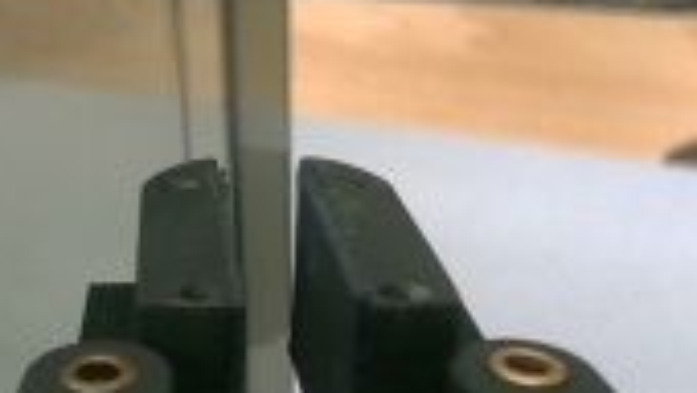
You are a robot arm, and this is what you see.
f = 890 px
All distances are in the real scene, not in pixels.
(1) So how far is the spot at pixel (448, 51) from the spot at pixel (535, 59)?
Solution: 3.1 centimetres
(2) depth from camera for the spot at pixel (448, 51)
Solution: 34.5 centimetres
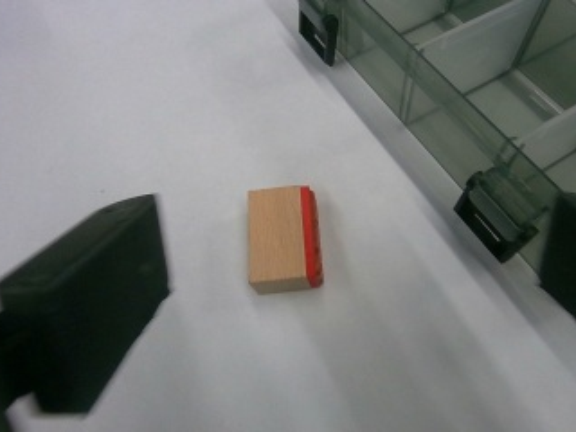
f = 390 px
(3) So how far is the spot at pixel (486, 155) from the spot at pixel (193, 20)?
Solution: 17.4 centimetres
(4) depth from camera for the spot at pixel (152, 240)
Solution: 7.8 centimetres
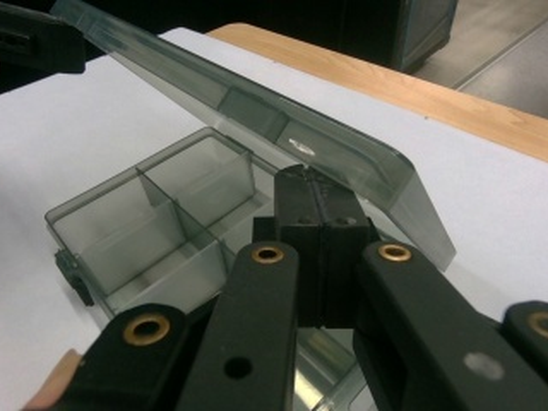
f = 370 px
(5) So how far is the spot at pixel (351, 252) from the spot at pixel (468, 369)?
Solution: 3.5 centimetres
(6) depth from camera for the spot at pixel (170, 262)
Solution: 24.9 centimetres
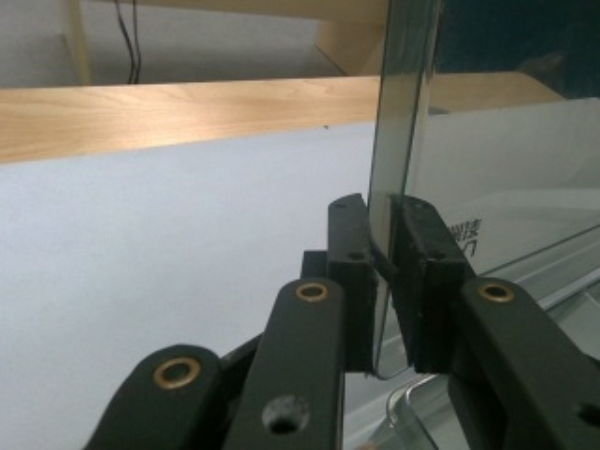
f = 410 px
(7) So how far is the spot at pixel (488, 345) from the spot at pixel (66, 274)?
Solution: 15.5 centimetres
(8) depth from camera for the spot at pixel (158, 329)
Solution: 15.3 centimetres
